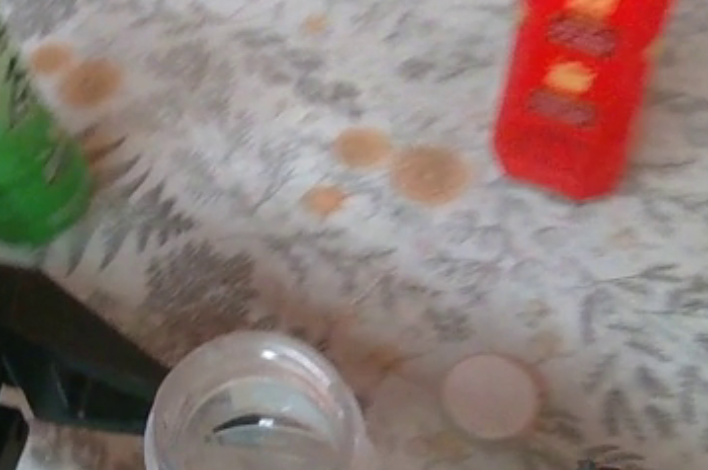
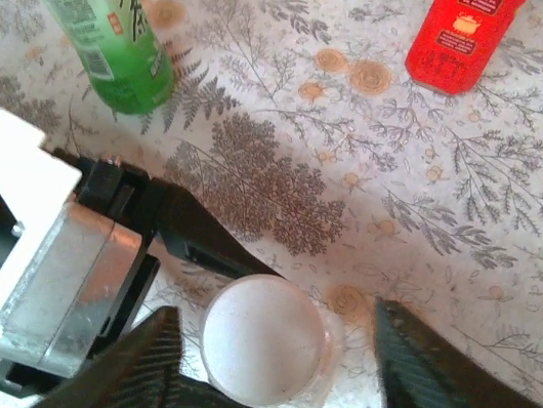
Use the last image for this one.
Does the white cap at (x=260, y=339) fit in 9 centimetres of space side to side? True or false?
True.
